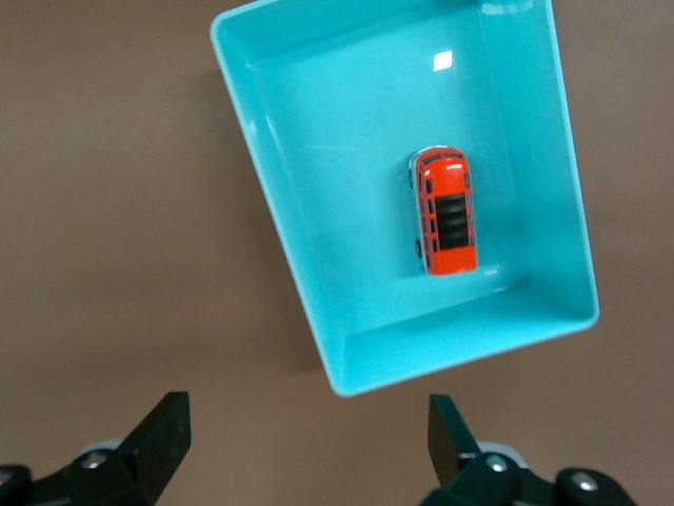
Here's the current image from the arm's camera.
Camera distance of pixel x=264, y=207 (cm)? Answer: That's 42.0 cm.
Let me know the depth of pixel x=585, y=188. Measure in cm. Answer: I'd say 42.1 cm.
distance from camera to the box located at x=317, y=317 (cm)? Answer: Approximately 36.7 cm.
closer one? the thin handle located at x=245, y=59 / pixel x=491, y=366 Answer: This photo doesn't show any thin handle.
